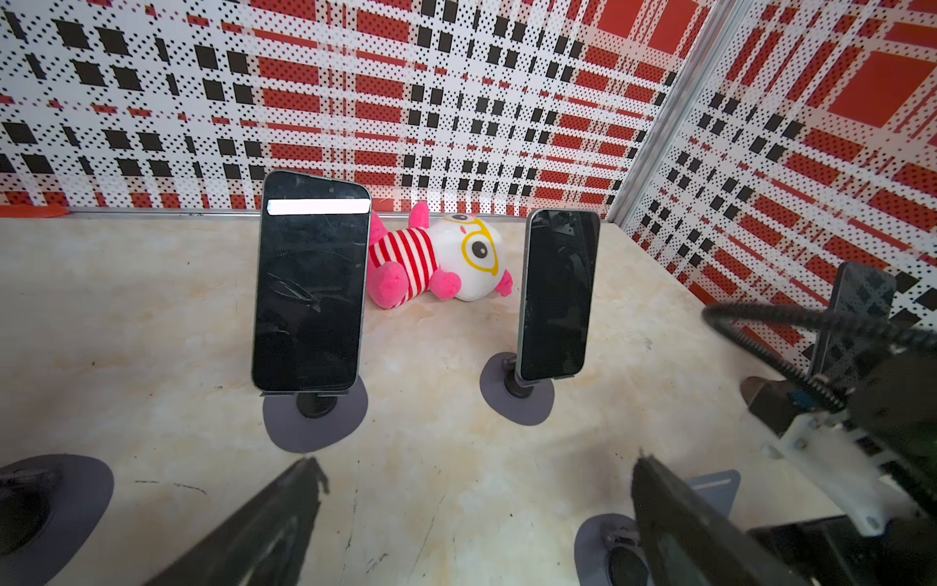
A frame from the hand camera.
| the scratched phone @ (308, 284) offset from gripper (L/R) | 118 mm to the left |
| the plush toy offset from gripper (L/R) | 37 mm to the left |
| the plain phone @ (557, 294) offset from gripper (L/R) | 76 mm to the right |
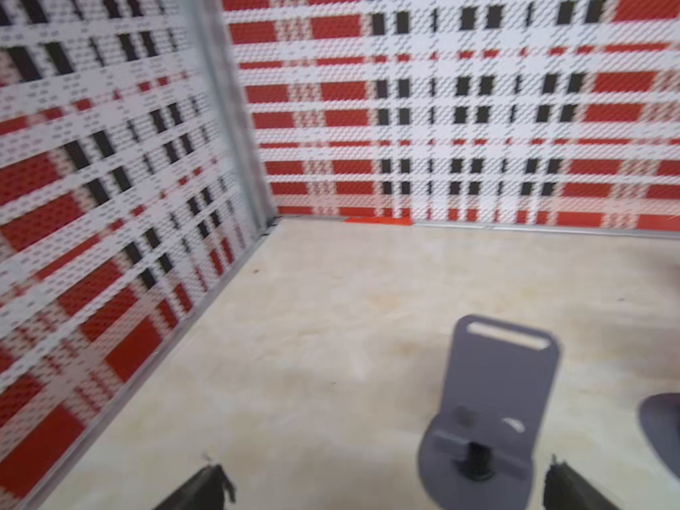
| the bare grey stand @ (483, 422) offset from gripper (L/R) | 60 mm to the right |
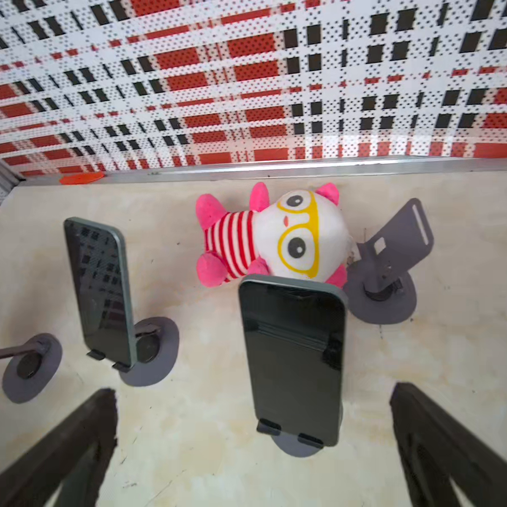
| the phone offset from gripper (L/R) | 30 mm to the right |
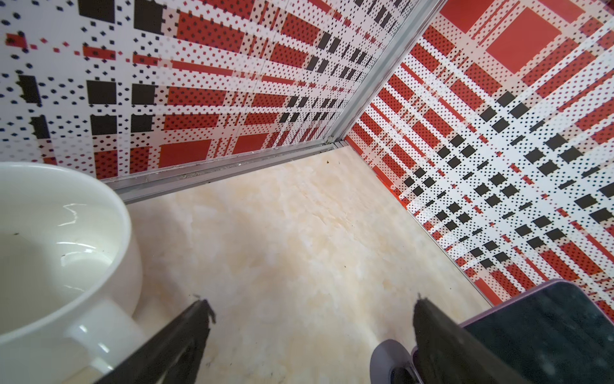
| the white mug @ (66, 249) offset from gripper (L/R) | 165 mm to the left |
